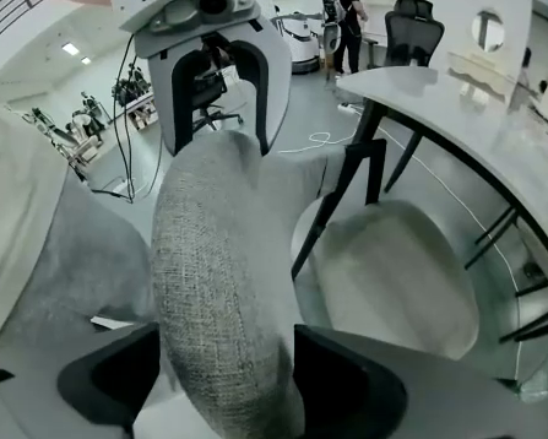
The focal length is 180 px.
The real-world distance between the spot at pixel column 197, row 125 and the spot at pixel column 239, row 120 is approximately 0.47 meters.
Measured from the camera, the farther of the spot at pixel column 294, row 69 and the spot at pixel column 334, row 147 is the spot at pixel column 294, row 69.
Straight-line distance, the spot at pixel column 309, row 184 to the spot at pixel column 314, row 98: 2.45 meters.
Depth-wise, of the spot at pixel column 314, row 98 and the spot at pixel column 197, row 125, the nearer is the spot at pixel column 197, row 125.
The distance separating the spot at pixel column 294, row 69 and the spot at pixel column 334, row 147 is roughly 3.69 meters.
